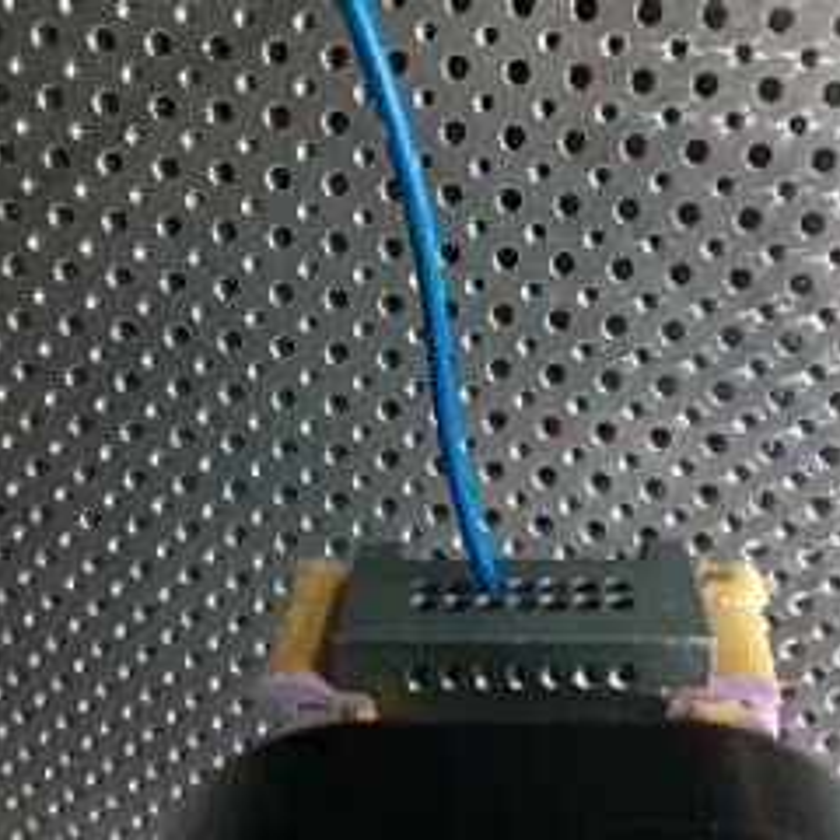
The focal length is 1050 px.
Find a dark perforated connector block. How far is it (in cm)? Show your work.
Location: (586, 638)
Edges: (333, 633), (708, 628)
Apparent size = sqrt((708 - 333)^2 + (633 - 628)^2) = 375 px
True size ≈ 4.1 cm
Distance from the camera = focal length * true size / apparent size = 1050 * 4.1 / 375 = 11.5 cm
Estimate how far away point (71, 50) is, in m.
0.355
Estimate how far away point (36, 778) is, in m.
0.478
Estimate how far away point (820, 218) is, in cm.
34.8
